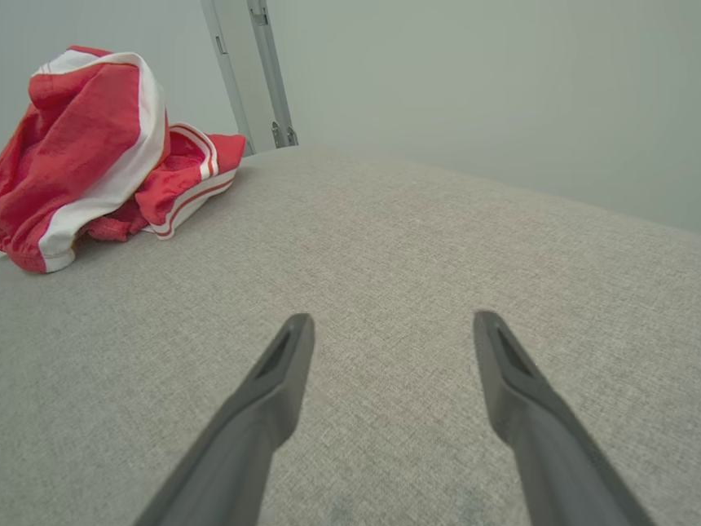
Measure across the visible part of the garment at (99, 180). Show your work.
Physical size ≈ 18.3 cm
Opposite edges: (44, 271), (159, 84)
Size in the image = √((159 − 44)² + (271 − 84)²) = 220 px
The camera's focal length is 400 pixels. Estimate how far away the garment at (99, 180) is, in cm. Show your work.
Distance from the camera = focal length × physical size ÷ size in the image = 400 × 18.3 ÷ 220 = 33.3 cm
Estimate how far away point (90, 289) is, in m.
0.299
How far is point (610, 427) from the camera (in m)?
0.162
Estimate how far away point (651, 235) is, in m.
0.286
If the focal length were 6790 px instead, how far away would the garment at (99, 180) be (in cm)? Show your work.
Distance from the camera = focal length × physical size ÷ size in the image = 6790 × 18.3 ÷ 220 = 564.8 cm
